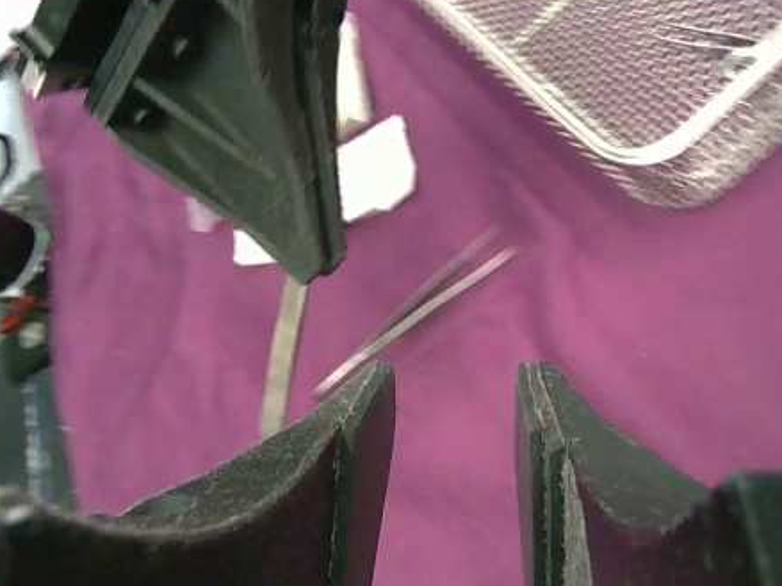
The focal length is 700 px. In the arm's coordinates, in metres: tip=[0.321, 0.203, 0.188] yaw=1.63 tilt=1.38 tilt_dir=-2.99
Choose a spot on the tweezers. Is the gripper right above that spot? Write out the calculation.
Tweezers: pixel (431, 296)
Where the gripper would land: (641, 505)
Offset right in the image ≈ -0.097 m
Offset up in the image ≈ 0.115 m
Image right, in the arm's axes = (cos(yaw), sin(yaw)) = (cos(1.63), sin(1.63)) = (-0.059, 0.998)
Image up, in the arm's axes = (-sin(yaw), cos(yaw)) = (-0.998, -0.059)
Move = offset right × image right + offset up × image up = -0.097 × (-0.059, 0.998) + 0.115 × (-0.998, -0.059) = (-0.109, -0.104) m
Goal = tip + move = (0.321, 0.203) + (-0.109, -0.104) = (0.212, 0.099) m
Length of the move = √((-0.109)² + (-0.104)²) = 0.151 m
Lined up (within 0.02 m)? 0.151 ≥ 0.02, so no
